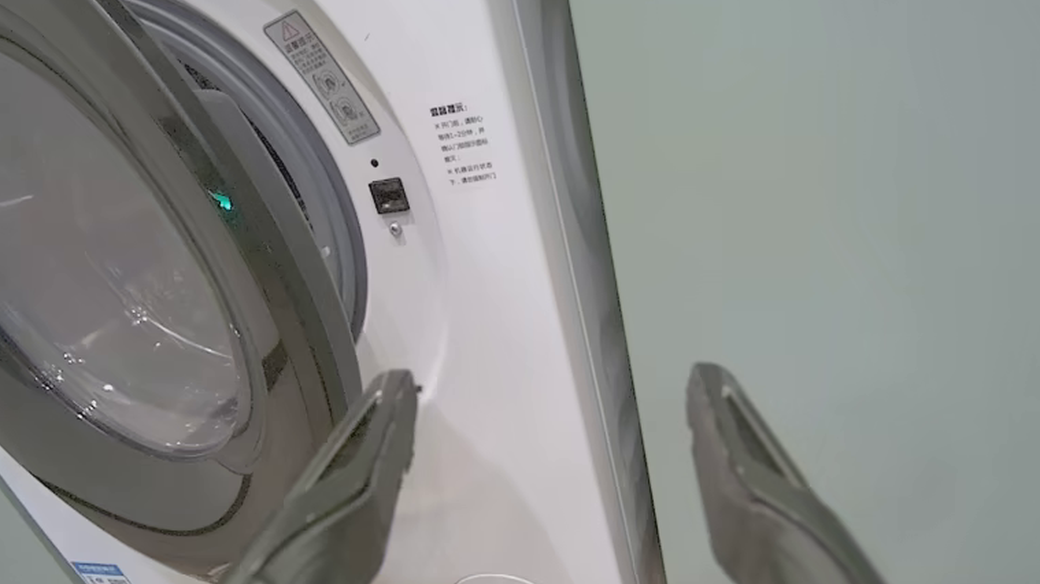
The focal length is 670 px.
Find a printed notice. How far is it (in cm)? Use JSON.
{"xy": [293, 36], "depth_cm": 39.2}
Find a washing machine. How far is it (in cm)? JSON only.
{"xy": [214, 159], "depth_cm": 28.6}
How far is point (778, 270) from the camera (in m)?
0.405
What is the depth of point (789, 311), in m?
0.418
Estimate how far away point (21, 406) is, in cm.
54.4
